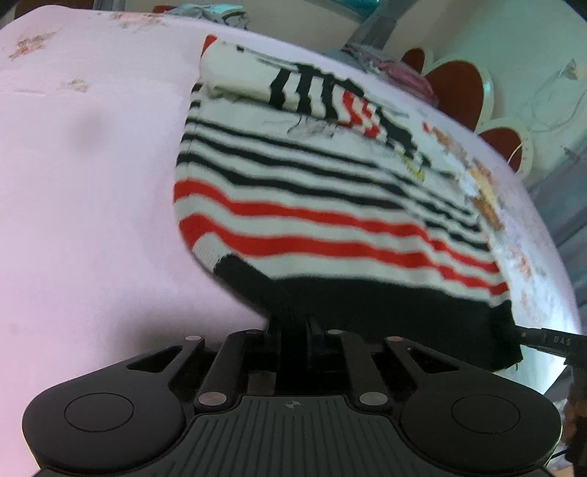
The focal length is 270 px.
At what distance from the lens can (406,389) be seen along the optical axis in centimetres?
6.8

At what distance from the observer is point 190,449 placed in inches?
1.65

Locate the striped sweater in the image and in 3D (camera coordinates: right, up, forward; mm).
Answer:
(330, 205), at (30, 45, 247)

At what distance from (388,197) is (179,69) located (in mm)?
327

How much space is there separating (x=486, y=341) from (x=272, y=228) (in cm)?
24.4

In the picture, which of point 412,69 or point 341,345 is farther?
point 412,69

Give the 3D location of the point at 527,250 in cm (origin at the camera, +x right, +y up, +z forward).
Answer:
(56.1, 1.0, 49.3)

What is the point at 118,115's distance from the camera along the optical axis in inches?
7.82

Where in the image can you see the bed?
[91,183]

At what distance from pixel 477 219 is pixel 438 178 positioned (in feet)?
0.344

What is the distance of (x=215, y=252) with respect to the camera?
171mm

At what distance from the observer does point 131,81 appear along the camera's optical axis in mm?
238

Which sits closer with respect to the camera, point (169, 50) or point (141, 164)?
point (141, 164)

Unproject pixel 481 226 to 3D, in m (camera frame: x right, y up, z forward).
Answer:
(0.328, 0.049, 0.407)

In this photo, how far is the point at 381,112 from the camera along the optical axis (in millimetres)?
464

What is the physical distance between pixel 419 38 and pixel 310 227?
2373 mm

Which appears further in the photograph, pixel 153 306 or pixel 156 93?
pixel 156 93

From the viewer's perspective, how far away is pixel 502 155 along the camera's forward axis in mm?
1023

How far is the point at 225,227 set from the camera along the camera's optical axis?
18.7 cm
